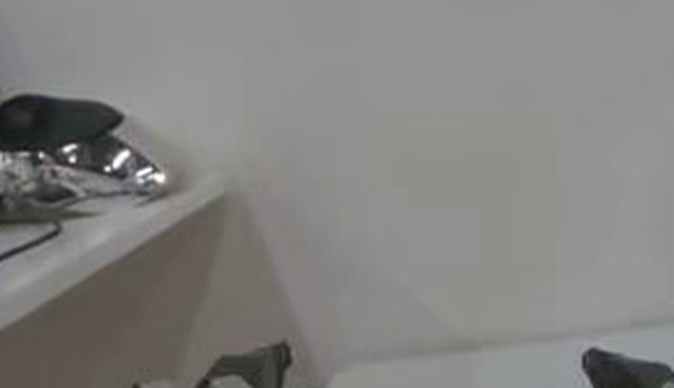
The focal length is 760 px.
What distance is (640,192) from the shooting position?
0.663 metres

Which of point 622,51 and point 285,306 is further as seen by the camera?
point 285,306

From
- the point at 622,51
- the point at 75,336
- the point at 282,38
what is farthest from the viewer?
the point at 75,336

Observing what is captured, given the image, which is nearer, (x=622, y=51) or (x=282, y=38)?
(x=622, y=51)

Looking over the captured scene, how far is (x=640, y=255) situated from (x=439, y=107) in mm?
228

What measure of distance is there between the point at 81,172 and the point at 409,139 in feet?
0.987

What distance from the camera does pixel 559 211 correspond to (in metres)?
0.686

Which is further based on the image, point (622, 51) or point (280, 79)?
point (280, 79)

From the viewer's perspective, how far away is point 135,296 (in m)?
0.821

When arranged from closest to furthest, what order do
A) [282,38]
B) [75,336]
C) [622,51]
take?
[622,51]
[282,38]
[75,336]

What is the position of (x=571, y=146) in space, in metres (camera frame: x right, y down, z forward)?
(0.212, -0.043, 0.672)

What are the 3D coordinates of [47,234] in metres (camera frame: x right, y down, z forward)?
(-0.219, 0.031, 0.605)

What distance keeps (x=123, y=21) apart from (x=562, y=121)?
17.15 inches

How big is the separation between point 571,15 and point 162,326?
1.686 feet

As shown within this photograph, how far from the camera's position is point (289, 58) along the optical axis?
2.389ft

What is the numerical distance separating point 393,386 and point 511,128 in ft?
0.845

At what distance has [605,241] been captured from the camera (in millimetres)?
679

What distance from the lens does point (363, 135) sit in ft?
2.368

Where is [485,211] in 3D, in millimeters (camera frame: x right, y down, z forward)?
(141, 16, 705)

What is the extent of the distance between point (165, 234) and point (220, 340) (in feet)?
0.404

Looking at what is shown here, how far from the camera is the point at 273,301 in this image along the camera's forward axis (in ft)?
2.557

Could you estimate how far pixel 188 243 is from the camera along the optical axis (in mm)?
794

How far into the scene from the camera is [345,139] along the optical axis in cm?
72.8
